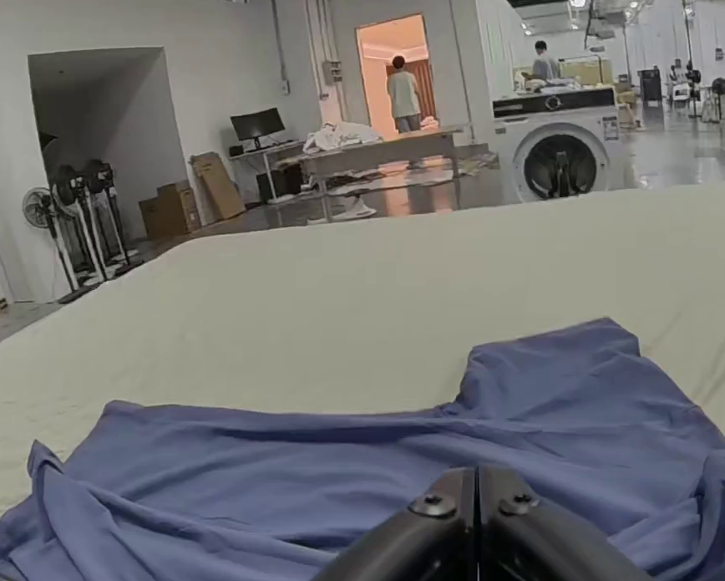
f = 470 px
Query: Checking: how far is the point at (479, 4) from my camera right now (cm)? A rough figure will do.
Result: Close to 612 centimeters.
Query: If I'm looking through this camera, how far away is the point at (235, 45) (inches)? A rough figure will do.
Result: The camera is 246 inches from the point at (235, 45).
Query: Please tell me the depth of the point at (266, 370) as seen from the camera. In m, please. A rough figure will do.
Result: About 0.61 meters.
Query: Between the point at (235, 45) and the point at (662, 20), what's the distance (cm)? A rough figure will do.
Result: roughly 700 centimeters
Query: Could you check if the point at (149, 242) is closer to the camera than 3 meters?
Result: no
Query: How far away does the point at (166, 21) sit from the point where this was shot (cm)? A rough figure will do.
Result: It's 521 centimeters away.
